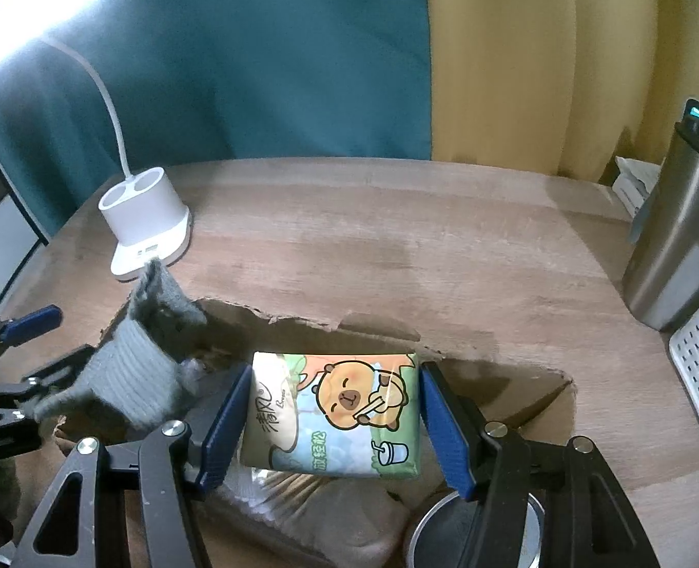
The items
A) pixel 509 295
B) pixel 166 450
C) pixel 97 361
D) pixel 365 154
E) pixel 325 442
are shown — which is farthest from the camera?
pixel 365 154

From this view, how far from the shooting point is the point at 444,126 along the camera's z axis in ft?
1.04

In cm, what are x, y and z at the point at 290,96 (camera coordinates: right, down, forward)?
(-6.8, -22.3, 32.3)

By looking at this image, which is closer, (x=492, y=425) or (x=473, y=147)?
(x=492, y=425)

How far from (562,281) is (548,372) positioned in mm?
150

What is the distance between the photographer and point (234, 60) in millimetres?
286

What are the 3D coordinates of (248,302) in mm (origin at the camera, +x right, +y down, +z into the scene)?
(-82, 16, 249)

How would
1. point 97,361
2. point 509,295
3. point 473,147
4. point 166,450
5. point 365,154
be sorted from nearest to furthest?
point 166,450 → point 97,361 → point 509,295 → point 473,147 → point 365,154

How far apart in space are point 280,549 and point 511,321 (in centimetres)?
20.7

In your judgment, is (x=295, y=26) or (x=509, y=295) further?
(x=295, y=26)

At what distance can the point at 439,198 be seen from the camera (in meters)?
0.31

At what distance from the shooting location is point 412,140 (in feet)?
1.14

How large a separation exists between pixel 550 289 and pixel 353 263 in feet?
0.55

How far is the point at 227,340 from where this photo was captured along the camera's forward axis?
6.90 inches

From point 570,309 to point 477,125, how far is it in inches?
8.70

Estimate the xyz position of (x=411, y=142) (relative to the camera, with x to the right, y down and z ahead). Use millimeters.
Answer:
(77, -171, 351)

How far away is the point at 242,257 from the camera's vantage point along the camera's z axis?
0.28 metres

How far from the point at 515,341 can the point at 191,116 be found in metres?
0.47

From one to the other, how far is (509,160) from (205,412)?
1.278 feet

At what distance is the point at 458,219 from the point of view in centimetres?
28.6

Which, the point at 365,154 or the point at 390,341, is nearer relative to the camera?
the point at 390,341

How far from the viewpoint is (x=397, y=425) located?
3.83 inches

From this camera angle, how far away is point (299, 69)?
290mm
